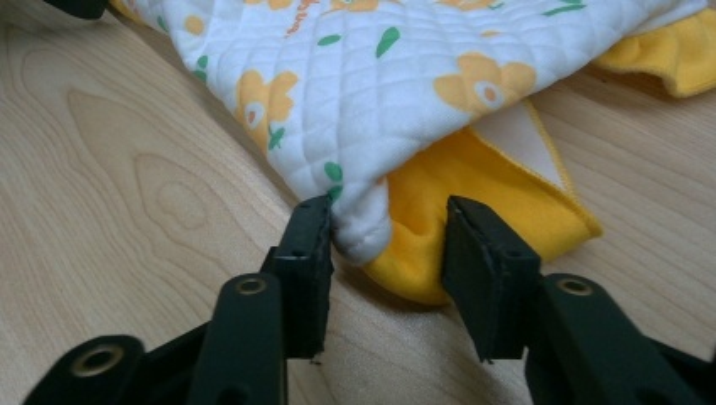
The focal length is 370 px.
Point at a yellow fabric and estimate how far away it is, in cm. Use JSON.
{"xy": [669, 53], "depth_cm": 12.9}
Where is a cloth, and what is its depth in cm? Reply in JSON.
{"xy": [374, 88], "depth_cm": 9.1}
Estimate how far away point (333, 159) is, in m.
0.089
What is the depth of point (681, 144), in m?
0.130
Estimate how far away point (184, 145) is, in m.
0.142
